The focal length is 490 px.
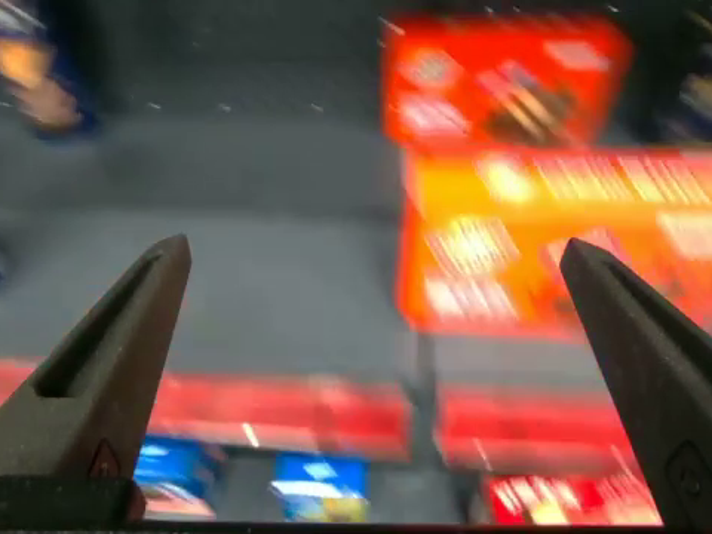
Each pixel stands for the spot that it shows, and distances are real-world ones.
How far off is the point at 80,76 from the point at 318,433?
0.40m

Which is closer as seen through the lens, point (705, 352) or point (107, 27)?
point (705, 352)

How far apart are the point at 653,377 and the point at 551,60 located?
1.225ft

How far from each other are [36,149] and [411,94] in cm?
36.2

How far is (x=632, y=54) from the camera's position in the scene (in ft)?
1.42

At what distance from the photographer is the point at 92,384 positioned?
0.08 m

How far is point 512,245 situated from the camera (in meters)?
0.25

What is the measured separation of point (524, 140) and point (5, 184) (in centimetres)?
47.1

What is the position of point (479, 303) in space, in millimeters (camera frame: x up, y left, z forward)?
(-21, -72, 286)

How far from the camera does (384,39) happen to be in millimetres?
435

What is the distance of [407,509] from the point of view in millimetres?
620

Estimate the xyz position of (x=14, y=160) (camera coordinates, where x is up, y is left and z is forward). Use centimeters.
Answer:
(10.1, 32.5, 44.9)

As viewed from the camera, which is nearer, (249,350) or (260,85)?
(249,350)

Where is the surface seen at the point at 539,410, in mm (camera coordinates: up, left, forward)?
(-81, -103, 274)

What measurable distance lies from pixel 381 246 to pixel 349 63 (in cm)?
20.1

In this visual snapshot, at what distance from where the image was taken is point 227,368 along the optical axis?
297mm

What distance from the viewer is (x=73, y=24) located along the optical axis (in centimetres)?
43.2

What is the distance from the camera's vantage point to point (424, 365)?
0.29 metres

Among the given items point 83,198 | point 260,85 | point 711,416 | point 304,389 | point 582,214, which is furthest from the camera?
point 260,85

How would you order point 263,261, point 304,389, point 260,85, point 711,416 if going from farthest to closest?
point 260,85 → point 263,261 → point 304,389 → point 711,416

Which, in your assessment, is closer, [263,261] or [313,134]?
[263,261]

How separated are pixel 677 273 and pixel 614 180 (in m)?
0.06

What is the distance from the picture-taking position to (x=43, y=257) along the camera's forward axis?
0.37 meters
